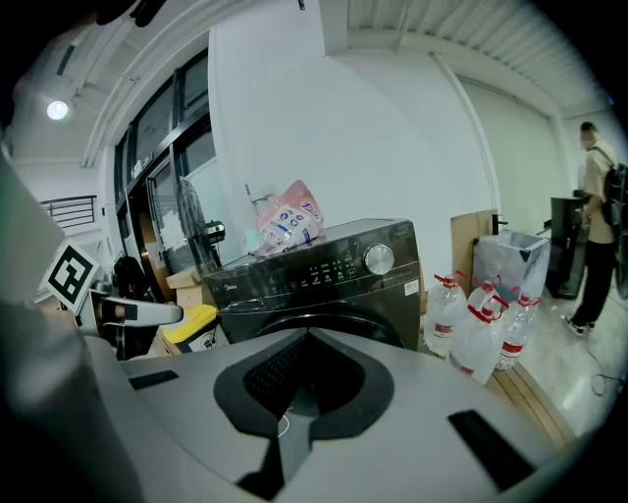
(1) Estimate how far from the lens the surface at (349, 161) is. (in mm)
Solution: Maybe 918 mm.
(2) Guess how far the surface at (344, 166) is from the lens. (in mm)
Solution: It's about 931 mm away.
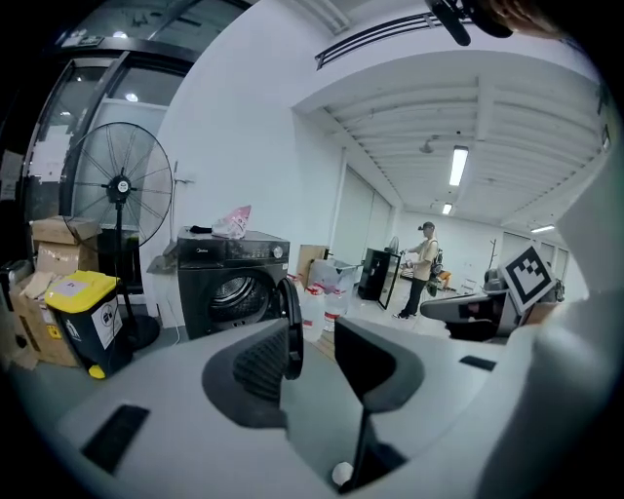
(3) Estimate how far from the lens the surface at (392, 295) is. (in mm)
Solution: Maybe 3206 mm.
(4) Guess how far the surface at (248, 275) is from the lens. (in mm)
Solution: It's about 730 mm away.
